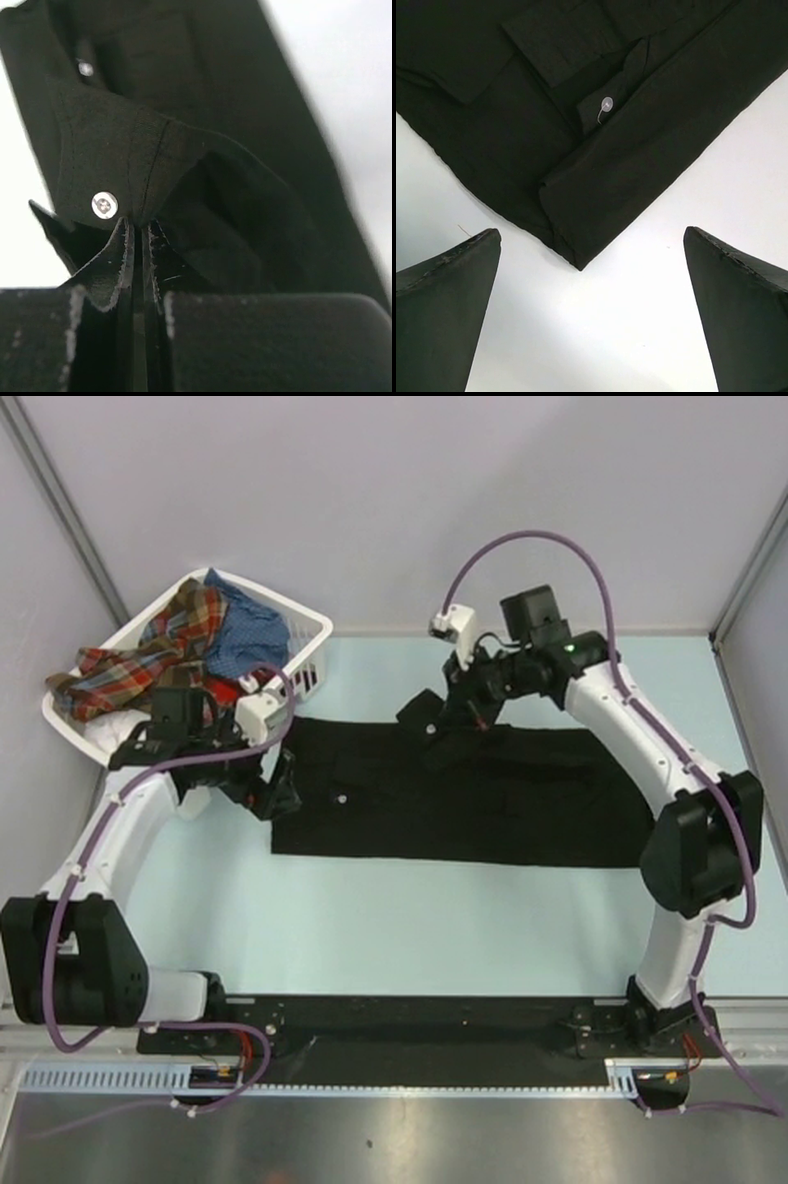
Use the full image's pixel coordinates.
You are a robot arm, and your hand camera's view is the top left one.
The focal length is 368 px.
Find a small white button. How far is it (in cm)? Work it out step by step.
Location: (105, 206)
Endpoints: (104, 192), (104, 219)
Size in pixels = 219 - 192 = 27 px
Actual size ≈ 1.2 cm
Depth = focal length × actual size / size in pixels = 368 × 1.2 / 27 = 16.4 cm
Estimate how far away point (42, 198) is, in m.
0.392
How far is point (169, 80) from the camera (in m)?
0.363
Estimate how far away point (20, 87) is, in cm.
39.9
